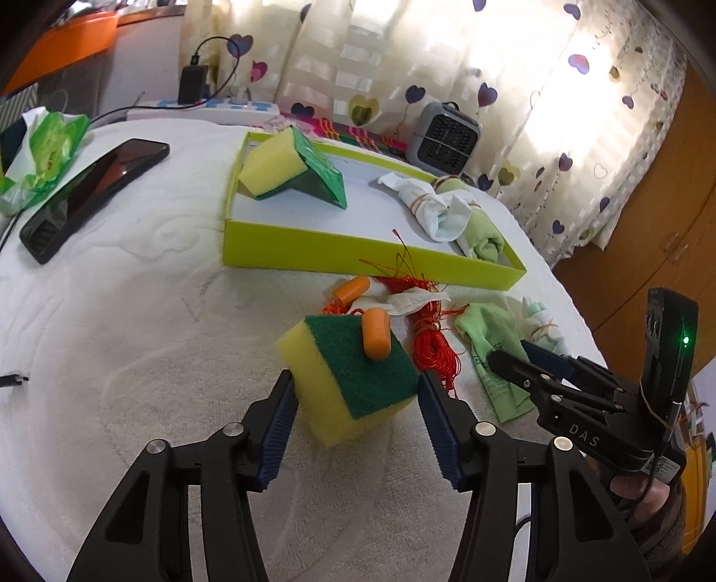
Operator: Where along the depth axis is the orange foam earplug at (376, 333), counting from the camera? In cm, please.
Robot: Around 10.9 centimeters
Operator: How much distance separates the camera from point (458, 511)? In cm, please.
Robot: Around 11.5 centimeters
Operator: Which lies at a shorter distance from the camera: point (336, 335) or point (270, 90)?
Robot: Point (336, 335)
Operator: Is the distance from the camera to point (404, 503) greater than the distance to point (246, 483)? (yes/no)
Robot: Yes
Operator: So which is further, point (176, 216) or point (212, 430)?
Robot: Point (176, 216)
